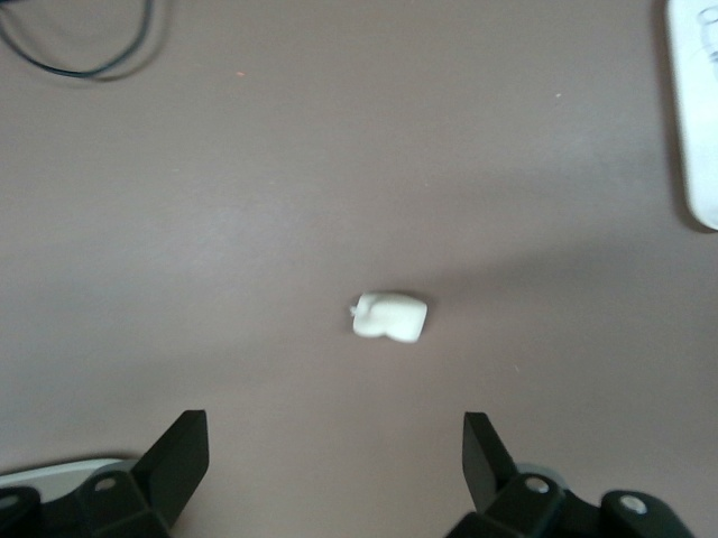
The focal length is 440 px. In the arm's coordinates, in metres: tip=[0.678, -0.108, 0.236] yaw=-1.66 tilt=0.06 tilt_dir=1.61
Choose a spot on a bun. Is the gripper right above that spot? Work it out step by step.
Bun: pixel (389, 318)
Going straight down, the gripper lands at: (365, 317)
Gap right in the picture ≈ 0.022 m
Gap up in the picture ≈ -0.002 m
Picture right, in the arm's axes = (cos(yaw), sin(yaw)) = (cos(-1.66), sin(-1.66)) = (-0.089, -0.996)
Picture up, in the arm's axes = (-sin(yaw), cos(yaw)) = (0.996, -0.089)
Move = gap right * picture right + gap up * picture up = 0.022 * (-0.089, -0.996) + (-0.002) * (0.996, -0.089) = (-0.004, -0.022) m
Target = tip + move = (0.678, -0.108) + (-0.004, -0.022) = (0.674, -0.130) m
Length of the move = sqrt((-0.004)^2 + (-0.022)^2) = 0.022 m
Lined up (within 0.02 m)? 0.022 >= 0.02, so no
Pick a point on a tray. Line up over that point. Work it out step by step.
Tray: pixel (696, 123)
Going straight down, the gripper lands at: (365, 317)
Gap right in the picture ≈ 0.283 m
Gap up in the picture ≈ 0.162 m
Picture right, in the arm's axes = (cos(yaw), sin(yaw)) = (cos(-1.66), sin(-1.66)) = (-0.089, -0.996)
Picture up, in the arm's axes = (-sin(yaw), cos(yaw)) = (0.996, -0.089)
Move = gap right * picture right + gap up * picture up = 0.283 * (-0.089, -0.996) + 0.162 * (0.996, -0.089) = (0.136, -0.296) m
Target = tip + move = (0.678, -0.108) + (0.136, -0.296) = (0.814, -0.404) m
Length of the move = sqrt(0.136^2 + (-0.296)^2) = 0.326 m
Lined up to begin with (within 0.02 m)? 0.326 >= 0.02, so no
